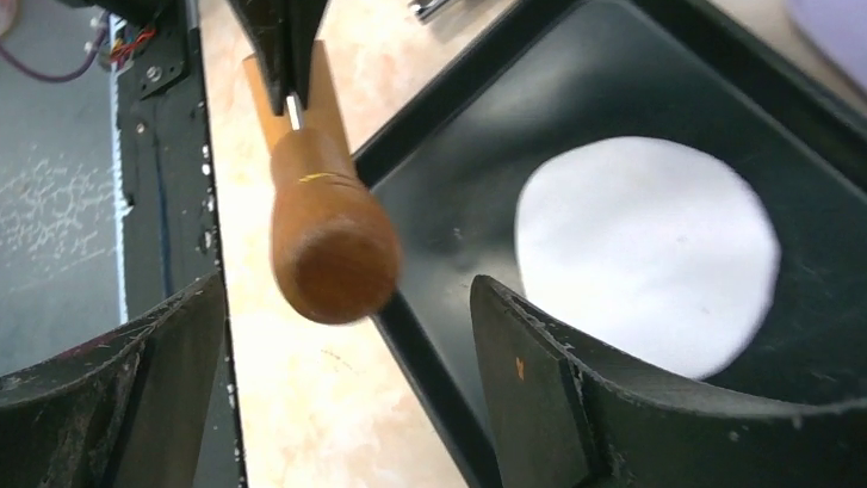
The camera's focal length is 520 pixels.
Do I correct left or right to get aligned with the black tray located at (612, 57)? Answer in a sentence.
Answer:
Measured against the claw, the black tray located at (612, 57) lies right.
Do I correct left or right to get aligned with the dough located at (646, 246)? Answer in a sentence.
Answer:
Measured against the claw, the dough located at (646, 246) lies right.
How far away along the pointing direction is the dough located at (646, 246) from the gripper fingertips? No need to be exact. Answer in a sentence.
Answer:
The approach-axis offset between the TCP and the dough located at (646, 246) is 3 inches.
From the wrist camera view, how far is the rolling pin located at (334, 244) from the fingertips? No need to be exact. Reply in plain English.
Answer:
Distance from the fingertips to the rolling pin located at (334, 244): 2 inches.
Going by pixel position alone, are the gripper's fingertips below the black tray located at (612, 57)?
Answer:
Yes.
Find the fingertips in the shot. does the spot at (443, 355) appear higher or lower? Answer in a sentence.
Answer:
In the shot, the spot at (443, 355) appears lower than the fingertips.
